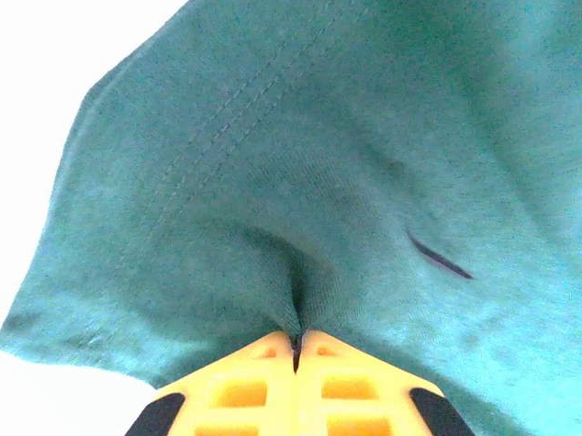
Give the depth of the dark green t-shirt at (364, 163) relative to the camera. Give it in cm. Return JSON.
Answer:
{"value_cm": 8.9}
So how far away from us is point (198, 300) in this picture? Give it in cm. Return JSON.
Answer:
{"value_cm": 9.3}
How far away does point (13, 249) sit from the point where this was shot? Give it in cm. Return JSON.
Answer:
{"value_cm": 8.5}
